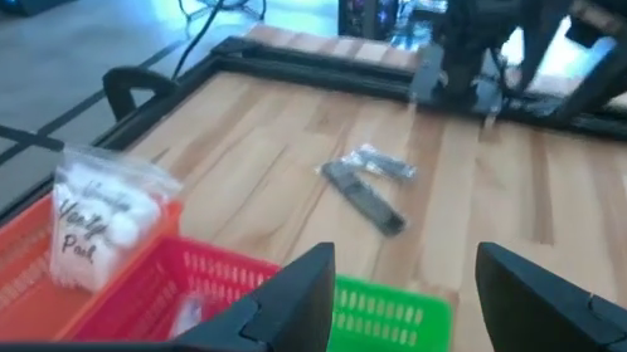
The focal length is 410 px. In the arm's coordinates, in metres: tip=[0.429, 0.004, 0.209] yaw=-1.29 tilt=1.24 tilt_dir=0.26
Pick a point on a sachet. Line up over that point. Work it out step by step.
Sachet: pixel (96, 216)
Where the gripper would land: below the image
Gap right in the image ~ -0.217 m
Gap up in the image ~ 0.154 m
Image right, in the arm's axes = (cos(yaw), sin(yaw)) = (cos(-1.29), sin(-1.29)) = (0.277, -0.961)
Image up, in the arm's axes = (-sin(yaw), cos(yaw)) = (0.961, 0.277)
Move = gap right * image right + gap up * image up = -0.217 * (0.277, -0.961) + 0.154 * (0.961, 0.277) = (0.088, 0.251) m
Goal = tip + move = (0.429, 0.004) + (0.088, 0.251) = (0.517, 0.255) m
Distance to move = sqrt(0.088**2 + 0.251**2) = 0.266 m
Lined up to begin with (within 0.02 m)? 0.266 >= 0.02, so no
